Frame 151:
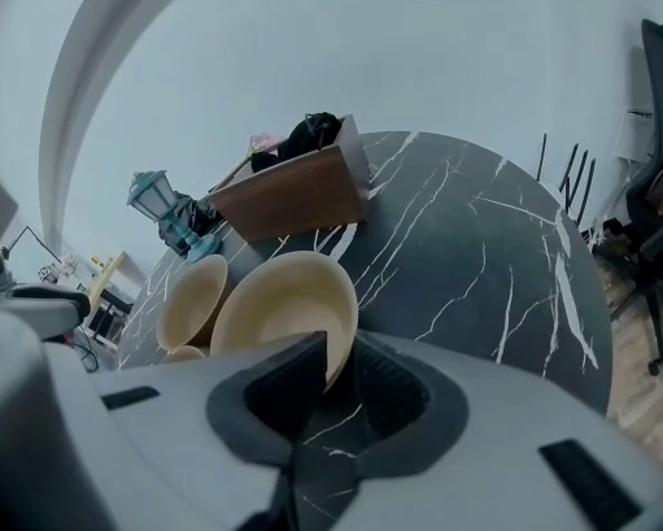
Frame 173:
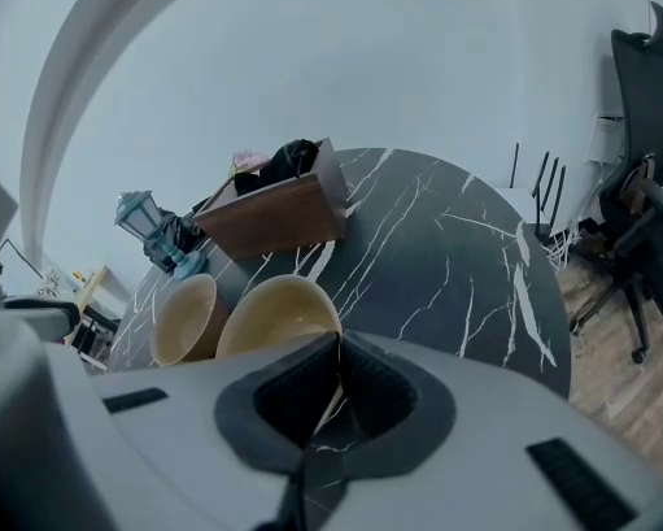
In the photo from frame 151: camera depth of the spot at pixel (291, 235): 267 millimeters.
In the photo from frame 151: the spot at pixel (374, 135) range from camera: 386 millimeters.
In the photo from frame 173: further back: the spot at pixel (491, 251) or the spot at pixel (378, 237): The spot at pixel (378, 237).
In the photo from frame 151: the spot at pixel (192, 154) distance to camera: 522 millimeters.
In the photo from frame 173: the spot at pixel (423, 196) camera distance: 244 millimeters.
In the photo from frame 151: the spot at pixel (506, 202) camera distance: 156 millimeters.
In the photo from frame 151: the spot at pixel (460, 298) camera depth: 133 millimeters.
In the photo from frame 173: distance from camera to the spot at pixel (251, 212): 227 millimeters.
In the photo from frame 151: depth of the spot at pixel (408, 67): 307 millimeters.
